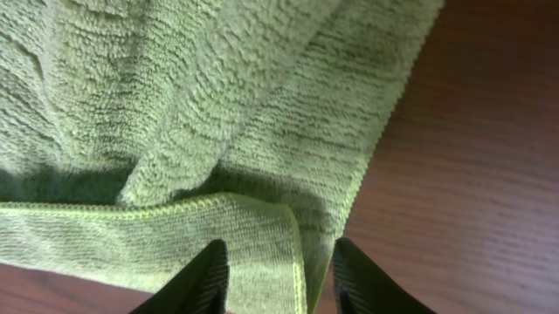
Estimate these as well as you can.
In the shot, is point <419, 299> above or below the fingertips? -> Below
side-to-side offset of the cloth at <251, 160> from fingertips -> 1 cm to the left
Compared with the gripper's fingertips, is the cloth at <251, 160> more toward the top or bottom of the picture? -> Top
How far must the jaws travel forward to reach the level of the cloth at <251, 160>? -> About 4 cm
